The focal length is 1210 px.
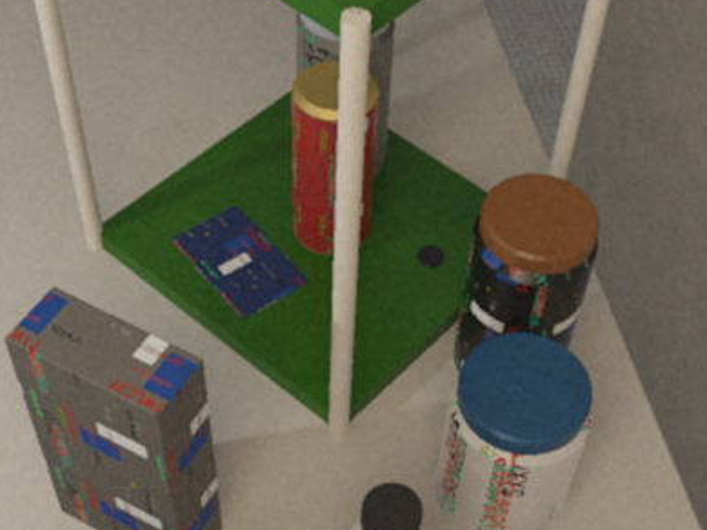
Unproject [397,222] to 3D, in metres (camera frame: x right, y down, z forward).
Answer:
(0.031, -0.030, 0.854)

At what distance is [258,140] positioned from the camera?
2.954ft

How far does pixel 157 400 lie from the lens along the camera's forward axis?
1.855 feet

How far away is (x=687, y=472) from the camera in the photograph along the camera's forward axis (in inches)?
62.59

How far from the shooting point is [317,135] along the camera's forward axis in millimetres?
743

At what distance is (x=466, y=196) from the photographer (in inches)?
34.32

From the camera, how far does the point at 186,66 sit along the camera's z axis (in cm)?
97.4

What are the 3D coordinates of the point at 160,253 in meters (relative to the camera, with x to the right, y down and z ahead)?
(-0.130, -0.008, 0.829)

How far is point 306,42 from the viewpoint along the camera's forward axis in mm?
781

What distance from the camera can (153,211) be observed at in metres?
0.853

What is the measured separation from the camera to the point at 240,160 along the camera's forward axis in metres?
0.887

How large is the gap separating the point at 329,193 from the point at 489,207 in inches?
5.13

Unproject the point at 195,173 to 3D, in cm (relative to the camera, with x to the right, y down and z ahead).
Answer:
(-11.3, -6.6, 87.7)
